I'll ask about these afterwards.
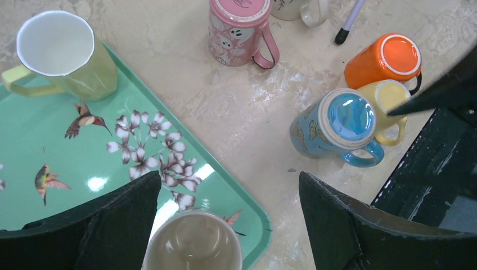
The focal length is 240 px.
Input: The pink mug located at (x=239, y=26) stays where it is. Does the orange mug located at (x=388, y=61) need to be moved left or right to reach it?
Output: Left.
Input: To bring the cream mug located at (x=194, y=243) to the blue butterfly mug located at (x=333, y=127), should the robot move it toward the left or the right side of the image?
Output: Right.
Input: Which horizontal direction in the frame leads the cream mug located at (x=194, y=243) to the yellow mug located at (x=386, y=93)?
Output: Right.
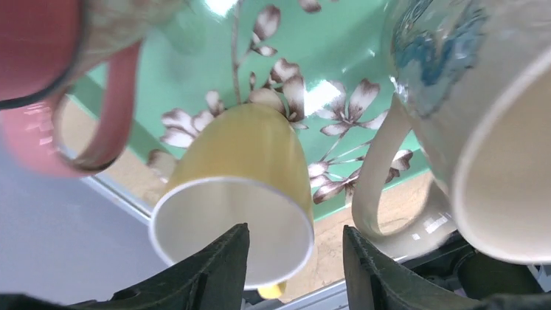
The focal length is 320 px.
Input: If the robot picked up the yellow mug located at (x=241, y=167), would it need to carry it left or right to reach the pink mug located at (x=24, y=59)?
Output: Left.
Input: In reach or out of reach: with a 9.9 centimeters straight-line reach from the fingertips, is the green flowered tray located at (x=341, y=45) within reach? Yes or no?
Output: No.
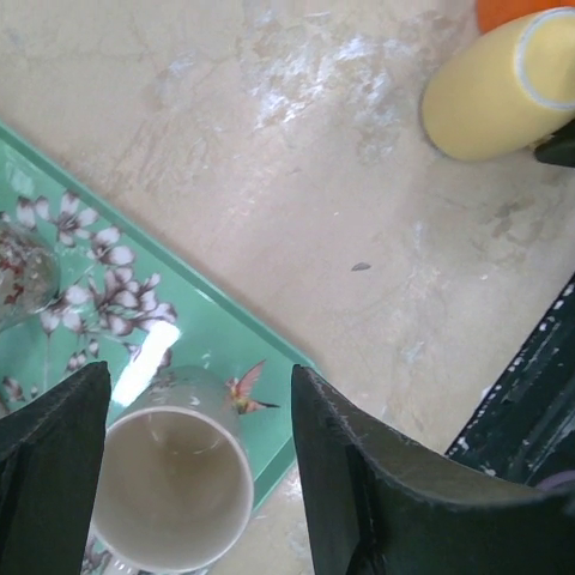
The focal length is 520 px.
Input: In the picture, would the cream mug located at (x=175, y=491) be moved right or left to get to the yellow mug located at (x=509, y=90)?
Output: Right.
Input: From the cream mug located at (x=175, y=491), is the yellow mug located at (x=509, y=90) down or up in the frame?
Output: Up.
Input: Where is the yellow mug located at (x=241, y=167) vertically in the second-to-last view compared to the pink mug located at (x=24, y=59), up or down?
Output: Down.
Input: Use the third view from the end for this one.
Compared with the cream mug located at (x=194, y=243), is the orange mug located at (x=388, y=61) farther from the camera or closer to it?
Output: Farther.
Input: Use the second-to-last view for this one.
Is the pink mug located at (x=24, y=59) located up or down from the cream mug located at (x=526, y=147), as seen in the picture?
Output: Up.
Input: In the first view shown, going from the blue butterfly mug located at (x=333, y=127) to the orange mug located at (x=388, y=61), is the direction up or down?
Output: Up.
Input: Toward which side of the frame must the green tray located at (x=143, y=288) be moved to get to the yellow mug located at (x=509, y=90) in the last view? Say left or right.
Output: Right.
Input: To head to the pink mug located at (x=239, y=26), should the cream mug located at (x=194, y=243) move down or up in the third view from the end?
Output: Up.
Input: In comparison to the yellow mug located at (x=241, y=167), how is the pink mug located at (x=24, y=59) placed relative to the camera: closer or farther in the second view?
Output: Closer.
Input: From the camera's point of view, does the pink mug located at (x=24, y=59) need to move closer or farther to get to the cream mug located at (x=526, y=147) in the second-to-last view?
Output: Farther.
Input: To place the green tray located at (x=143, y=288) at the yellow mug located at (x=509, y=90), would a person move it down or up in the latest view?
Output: Up.
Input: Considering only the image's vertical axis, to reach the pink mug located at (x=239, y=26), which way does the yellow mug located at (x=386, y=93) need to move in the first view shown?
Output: Up.
